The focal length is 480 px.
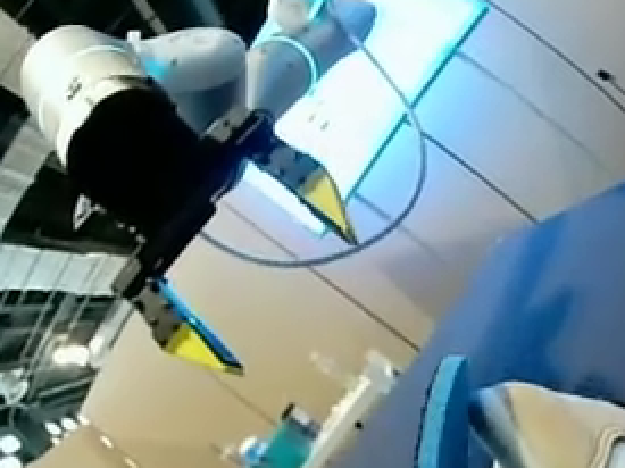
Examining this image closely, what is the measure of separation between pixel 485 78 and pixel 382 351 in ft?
4.557

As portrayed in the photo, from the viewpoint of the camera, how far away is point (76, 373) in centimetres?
630.4

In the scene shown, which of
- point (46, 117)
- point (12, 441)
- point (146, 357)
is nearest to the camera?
point (46, 117)

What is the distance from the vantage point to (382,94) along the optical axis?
1638 mm

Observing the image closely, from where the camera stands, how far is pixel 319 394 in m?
2.229

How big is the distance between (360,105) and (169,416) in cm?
186.2

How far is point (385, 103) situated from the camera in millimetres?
1641

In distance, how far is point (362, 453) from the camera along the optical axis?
0.753m

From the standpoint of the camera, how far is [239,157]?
0.924ft

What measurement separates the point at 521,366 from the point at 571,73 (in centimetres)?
214.3

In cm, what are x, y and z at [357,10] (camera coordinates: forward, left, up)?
(69.8, -5.8, 35.4)

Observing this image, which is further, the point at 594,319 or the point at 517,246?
the point at 517,246

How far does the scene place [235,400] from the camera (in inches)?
91.50

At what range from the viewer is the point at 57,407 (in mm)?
6028

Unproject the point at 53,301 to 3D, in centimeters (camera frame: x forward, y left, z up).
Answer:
(629.9, 384.4, -81.6)

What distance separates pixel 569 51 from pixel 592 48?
0.432 ft

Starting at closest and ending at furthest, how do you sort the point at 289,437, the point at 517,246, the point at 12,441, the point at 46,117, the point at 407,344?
the point at 46,117 → the point at 517,246 → the point at 289,437 → the point at 407,344 → the point at 12,441

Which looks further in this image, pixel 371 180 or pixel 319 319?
pixel 319 319

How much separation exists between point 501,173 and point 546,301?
1744 millimetres

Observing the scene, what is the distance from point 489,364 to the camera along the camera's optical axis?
507 millimetres

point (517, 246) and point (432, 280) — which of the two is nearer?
point (517, 246)

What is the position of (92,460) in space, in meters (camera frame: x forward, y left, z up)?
(2.371, 1.342, -1.231)

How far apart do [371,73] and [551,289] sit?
1.315m
